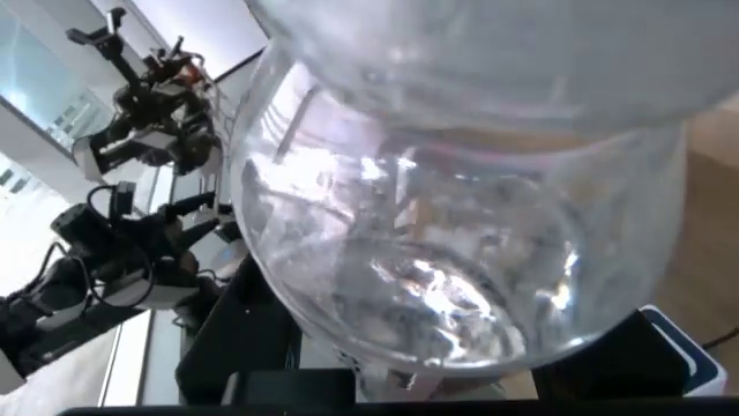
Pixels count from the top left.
depth of pixel (80, 273)
Use a full sentence.
From the viewpoint of this photo, pixel (80, 273) is 68.4 centimeters away.

the depth at pixel (122, 311)? Use a full sentence.
Along the camera's viewing axis, pixel (122, 311) is 68.5 centimeters out.

Measure the straight-line distance from pixel (122, 311) to pixel (80, 273). Tell me briefly.
Straight-line distance, pixel (122, 311) to pixel (80, 273): 10.5 centimeters.

